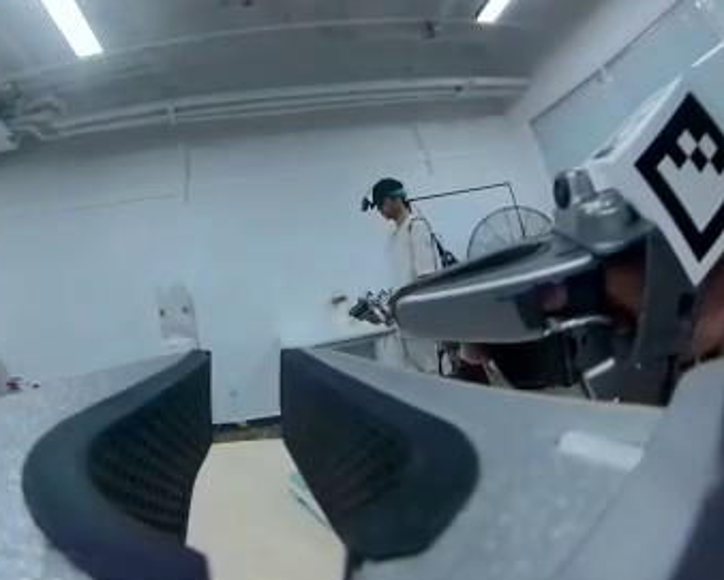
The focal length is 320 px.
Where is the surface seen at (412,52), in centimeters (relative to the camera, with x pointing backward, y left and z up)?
(-312.7, -74.9, 256.6)

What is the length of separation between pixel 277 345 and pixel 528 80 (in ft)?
12.764

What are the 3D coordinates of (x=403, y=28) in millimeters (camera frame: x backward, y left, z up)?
(-2626, -602, 2472)

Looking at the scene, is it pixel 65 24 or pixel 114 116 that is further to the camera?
pixel 114 116

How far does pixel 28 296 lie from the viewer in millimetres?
1977

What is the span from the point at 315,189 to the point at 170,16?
7.181 feet

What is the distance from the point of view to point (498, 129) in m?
3.804

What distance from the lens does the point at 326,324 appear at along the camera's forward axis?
115.91 inches

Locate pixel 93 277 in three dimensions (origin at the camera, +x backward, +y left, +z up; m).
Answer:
(-2.213, 2.283, -0.029)

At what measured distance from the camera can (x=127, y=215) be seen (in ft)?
7.651

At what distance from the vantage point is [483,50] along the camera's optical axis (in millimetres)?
3461

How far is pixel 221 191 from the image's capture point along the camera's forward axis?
265.4 cm

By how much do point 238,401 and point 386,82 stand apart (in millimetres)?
3104

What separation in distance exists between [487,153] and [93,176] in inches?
171.18

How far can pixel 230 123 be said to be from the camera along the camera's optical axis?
8.892 ft

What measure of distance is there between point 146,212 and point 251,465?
255.0cm

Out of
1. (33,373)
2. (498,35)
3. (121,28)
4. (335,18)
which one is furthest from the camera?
(498,35)

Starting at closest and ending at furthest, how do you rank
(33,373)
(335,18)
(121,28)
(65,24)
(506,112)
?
(65,24) < (121,28) < (33,373) < (335,18) < (506,112)

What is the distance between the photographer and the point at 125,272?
232.3cm

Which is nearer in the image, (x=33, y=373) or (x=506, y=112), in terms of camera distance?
(x=33, y=373)

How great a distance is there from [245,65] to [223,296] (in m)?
2.350

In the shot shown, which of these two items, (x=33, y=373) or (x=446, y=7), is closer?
(x=33, y=373)

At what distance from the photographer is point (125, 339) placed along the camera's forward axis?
91.02 inches
